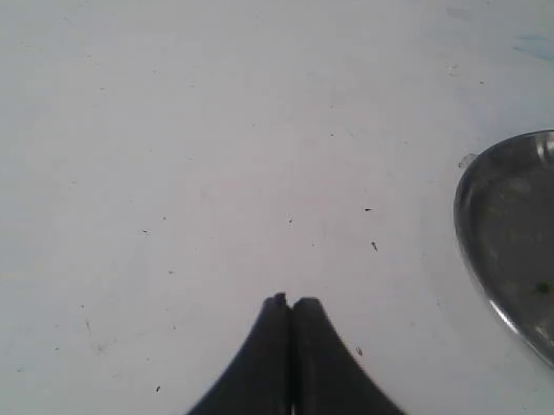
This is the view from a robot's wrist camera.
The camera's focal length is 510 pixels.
<question>Compare the spot at (466,130) with the spot at (324,211): which one is closer to the camera? Answer in a sentence.</question>
<answer>The nearer one is the spot at (324,211).</answer>
<question>Please report the distance between the lens and the spot at (294,386). Report lengths in inches. Answer in a sentence.</question>
<answer>It's about 3.6 inches away.</answer>
<question>Which is nearer to the camera, would you say: the spot at (315,164) or the spot at (274,332)? Tell me briefly.</question>
<answer>The spot at (274,332).</answer>
<question>The spot at (153,102) is how far from the camera? Report lengths in inches. Tell me briefly.</question>
<answer>Maybe 16.9 inches.</answer>
